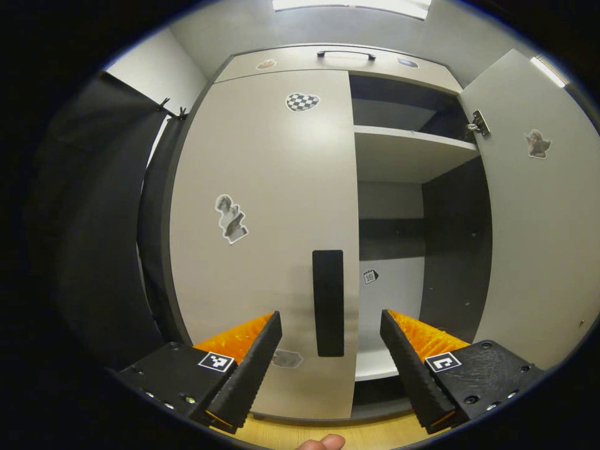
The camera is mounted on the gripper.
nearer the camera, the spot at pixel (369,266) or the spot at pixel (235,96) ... the spot at pixel (235,96)
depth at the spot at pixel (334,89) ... 0.229 m
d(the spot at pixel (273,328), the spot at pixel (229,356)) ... 0.051 m
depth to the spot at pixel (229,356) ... 0.079 m
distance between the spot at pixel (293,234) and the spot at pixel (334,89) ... 0.243 m
